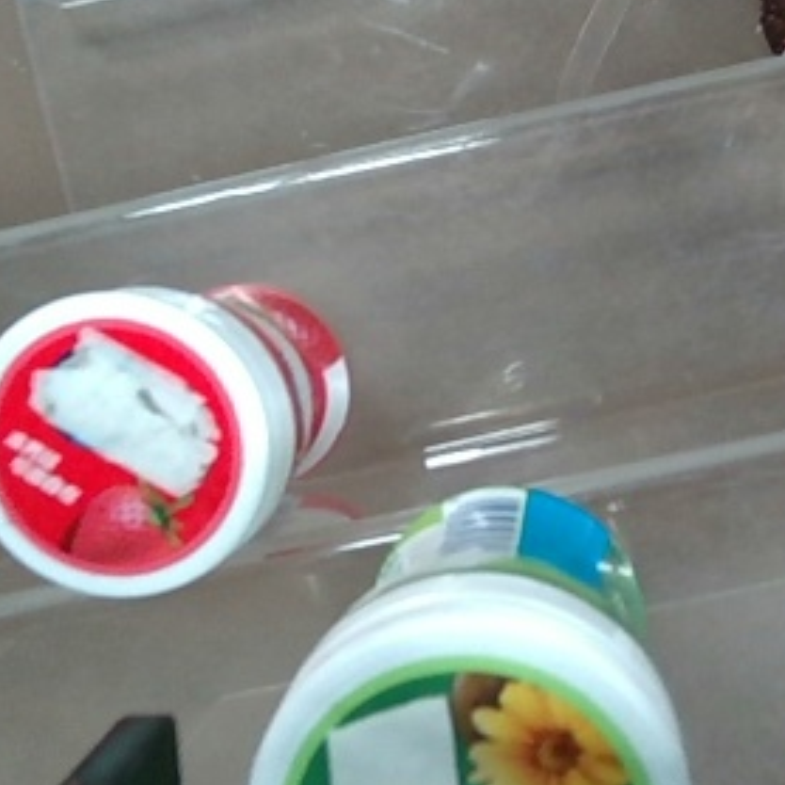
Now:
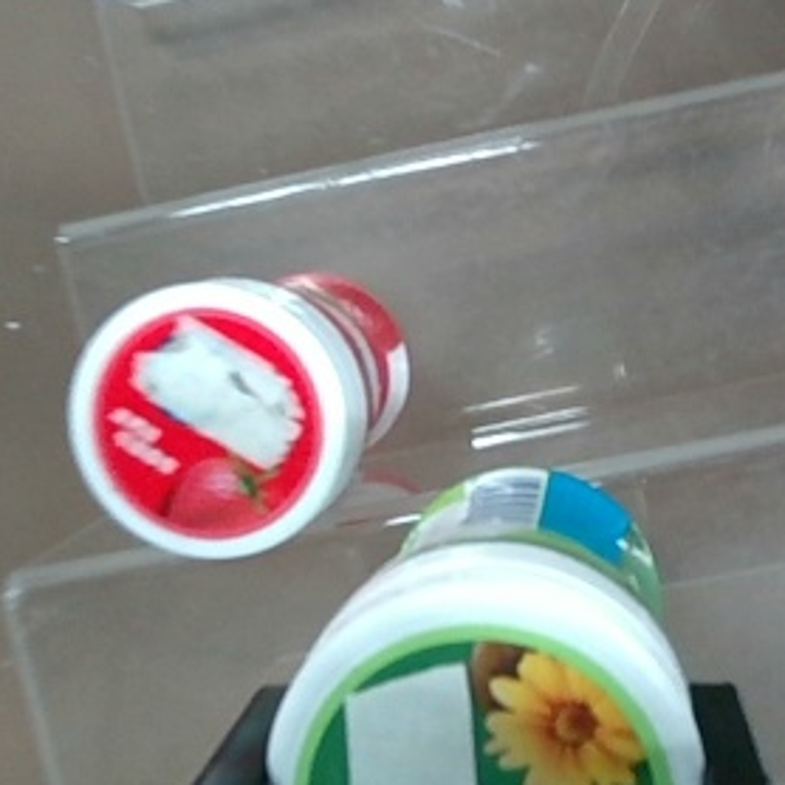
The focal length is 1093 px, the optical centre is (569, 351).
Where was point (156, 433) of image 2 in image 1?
[56, 459]
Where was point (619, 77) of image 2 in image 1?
[575, 76]
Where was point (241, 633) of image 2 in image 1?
[162, 677]
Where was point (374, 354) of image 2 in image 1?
[307, 369]
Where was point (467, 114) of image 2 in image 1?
[415, 116]
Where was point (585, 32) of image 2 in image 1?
[539, 29]
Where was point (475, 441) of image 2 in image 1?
[428, 462]
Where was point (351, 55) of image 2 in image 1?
[292, 55]
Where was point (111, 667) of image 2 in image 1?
[17, 718]
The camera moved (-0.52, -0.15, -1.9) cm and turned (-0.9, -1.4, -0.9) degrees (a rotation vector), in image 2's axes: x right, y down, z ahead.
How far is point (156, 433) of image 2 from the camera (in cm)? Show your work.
Same point in image 1: (56, 459)
Lens distortion: small
With the camera's turn undone = (56, 459) rotated by (0.9, 1.4, 0.9) degrees = (87, 433)
Shift in x = 87 - 156 = -69 px
Pixels from centre = 87 - 569 = -482 px
Depth = (focal length * move right - pixels from centre * move ahead) / shift = (1093 * (-0.52) - (-482) * (-1.9)) / (-69) = (-568.36 - 915.8) / (-69) = -1484.16 / (-69) = 21.5 cm
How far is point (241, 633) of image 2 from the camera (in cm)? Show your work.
Same point in image 1: (162, 677)
Lens distortion: small
With the camera's turn undone = (162, 677) rotated by (0.9, 1.4, 0.9) degrees = (189, 650)
Shift in x = 189 - 241 = -52 px
Pixels from centre = 189 - 569 = -380 px
Depth = (focal length * move right - pixels from centre * move ahead) / shift = (1093 * (-0.52) - (-380) * (-1.9)) / (-52) = (-568.36 - 722) / (-52) = -1290.36 / (-52) = 24.8 cm
